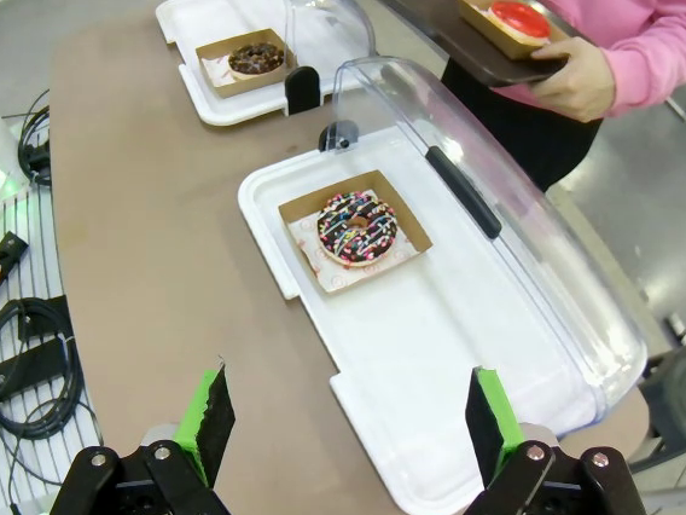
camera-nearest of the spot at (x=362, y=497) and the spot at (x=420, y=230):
the spot at (x=362, y=497)
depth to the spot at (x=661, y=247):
67.9 inches
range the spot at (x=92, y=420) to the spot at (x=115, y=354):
7.4 inches
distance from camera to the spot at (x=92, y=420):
21.2 inches
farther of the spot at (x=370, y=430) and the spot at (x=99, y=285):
the spot at (x=99, y=285)
